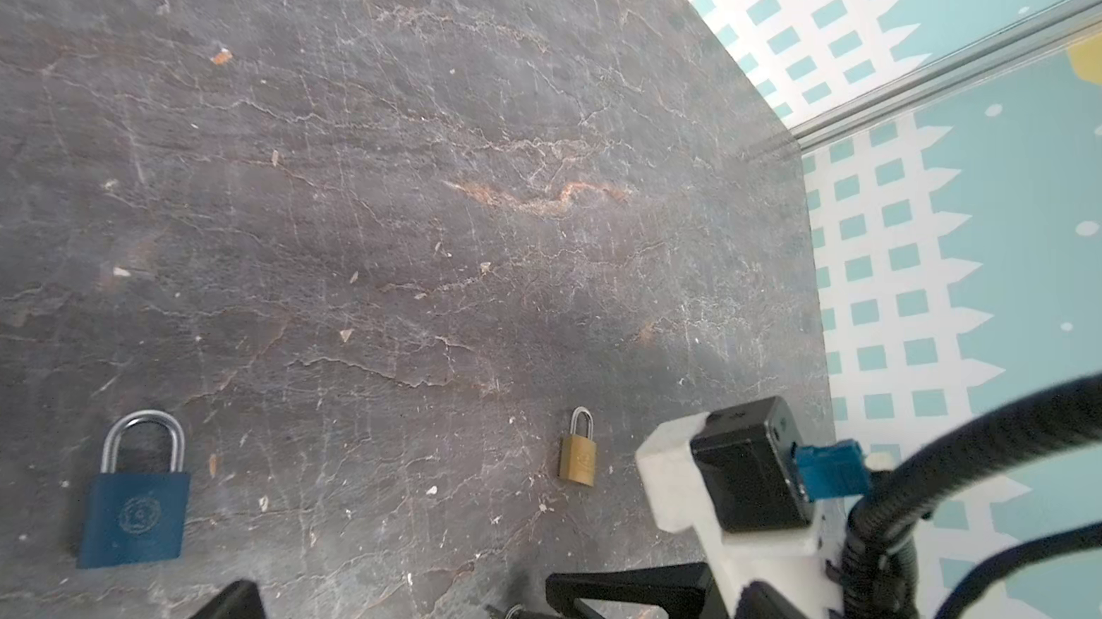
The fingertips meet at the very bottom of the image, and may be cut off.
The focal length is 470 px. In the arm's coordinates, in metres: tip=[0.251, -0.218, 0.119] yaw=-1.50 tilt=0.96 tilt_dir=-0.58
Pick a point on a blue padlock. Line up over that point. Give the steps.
Blue padlock: pixel (137, 515)
Going straight down, the gripper lands at: (295, 546)
Gap right in the picture: about -0.050 m
Gap up in the picture: about 0.014 m
Picture right, in the arm's axes = (cos(yaw), sin(yaw)) = (cos(-1.50), sin(-1.50)) = (0.071, -0.997)
Picture up, in the arm's axes = (-sin(yaw), cos(yaw)) = (0.997, 0.071)
Move = gap right * picture right + gap up * picture up = -0.050 * (0.071, -0.997) + 0.014 * (0.997, 0.071) = (0.010, 0.051) m
Target = tip + move = (0.251, -0.218) + (0.010, 0.051) = (0.261, -0.167) m
Length of the move = sqrt(0.010^2 + 0.051^2) = 0.052 m
Lined up before the move (within 0.02 m)? 0.052 >= 0.02, so no
